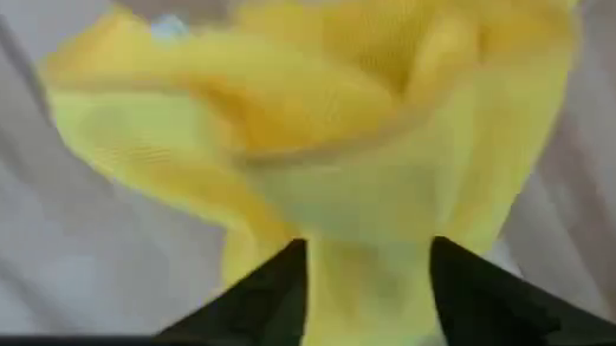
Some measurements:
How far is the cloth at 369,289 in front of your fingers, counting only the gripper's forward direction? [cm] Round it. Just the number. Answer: 4
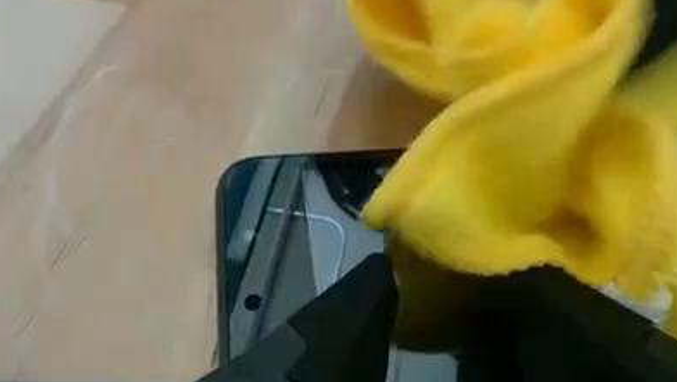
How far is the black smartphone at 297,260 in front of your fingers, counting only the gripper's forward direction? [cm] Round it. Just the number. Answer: 1
